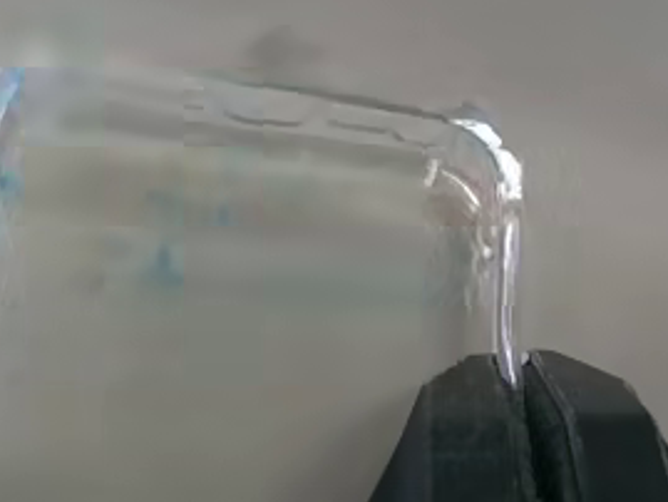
The camera sees the case seen at (175, 393) at a depth of 10.3 cm.
The spot at pixel (232, 446) appears at a camera distance of 10.0 cm.
The range from the camera to the spot at pixel (244, 441) is 10.0 cm.
In this photo, of the spot at pixel (473, 456) and the spot at pixel (43, 287), the more distant one is the spot at pixel (43, 287).
Of the spot at pixel (110, 140) and the spot at pixel (172, 443), the camera is farther from the spot at pixel (110, 140).
